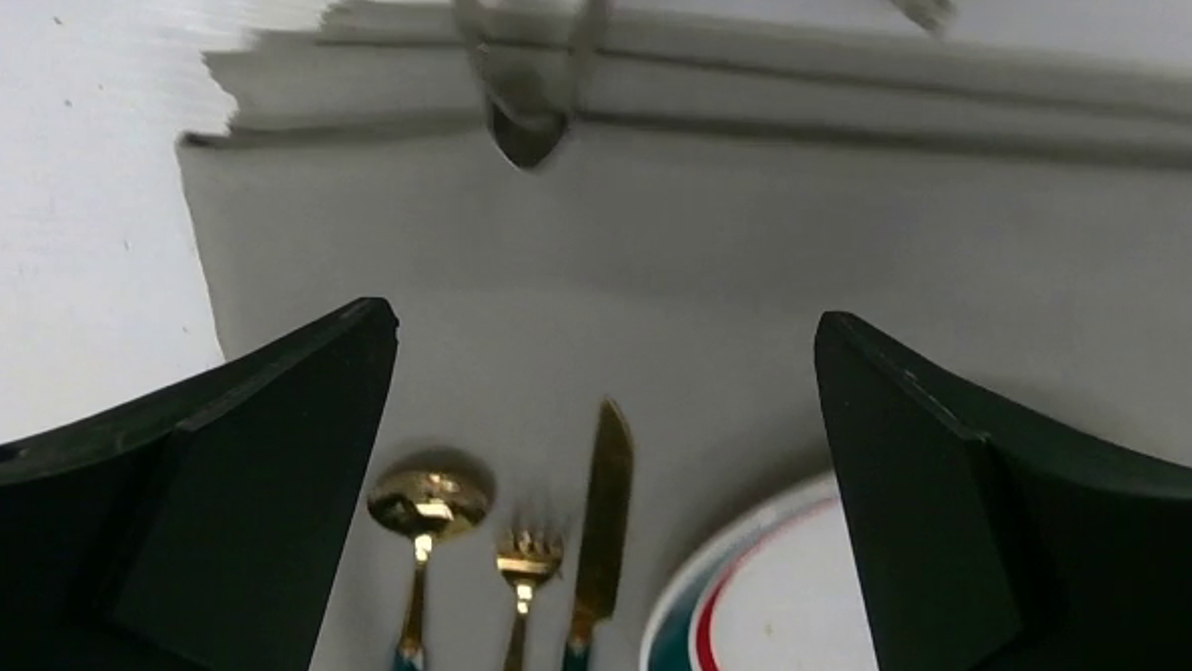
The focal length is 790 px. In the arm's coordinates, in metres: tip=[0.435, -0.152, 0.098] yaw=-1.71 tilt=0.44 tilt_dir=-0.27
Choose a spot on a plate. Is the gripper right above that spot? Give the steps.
Plate: at (759, 625)
Where the gripper would land: (596, 189)
Error right in the picture ≈ 0.059 m
Error up in the picture ≈ -0.184 m
Picture right, in the arm's axes = (cos(yaw), sin(yaw)) = (cos(-1.71), sin(-1.71)) = (-0.139, -0.990)
Picture up, in the arm's axes = (-sin(yaw), cos(yaw)) = (0.990, -0.139)
Move = error right × picture right + error up × picture up = 0.059 × (-0.139, -0.990) + (-0.184) × (0.990, -0.139) = (-0.190, -0.033) m
Target = tip + move = (0.435, -0.152) + (-0.190, -0.033) = (0.245, -0.185) m
Length of the move = √((-0.190)² + (-0.033)²) = 0.193 m
Lined up (within 0.02 m)? 0.193 ≥ 0.02, so no
